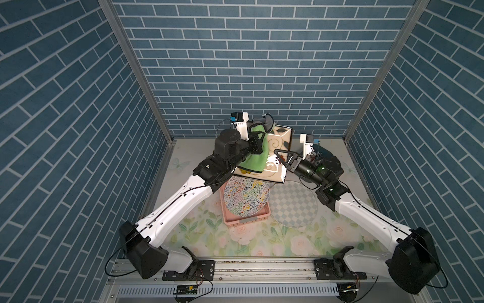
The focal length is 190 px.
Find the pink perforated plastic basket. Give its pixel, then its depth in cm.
(229, 219), 88.3 cm
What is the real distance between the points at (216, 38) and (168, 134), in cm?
67.6
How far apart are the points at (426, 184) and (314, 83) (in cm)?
64.5
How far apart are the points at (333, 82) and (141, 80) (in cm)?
97.9
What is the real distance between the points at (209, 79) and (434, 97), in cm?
94.0
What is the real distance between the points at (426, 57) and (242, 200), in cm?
94.8
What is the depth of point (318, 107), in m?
1.09
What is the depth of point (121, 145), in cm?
80.2
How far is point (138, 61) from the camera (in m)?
0.88
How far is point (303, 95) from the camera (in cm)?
102.2
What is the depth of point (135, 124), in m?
0.90
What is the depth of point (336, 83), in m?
0.97
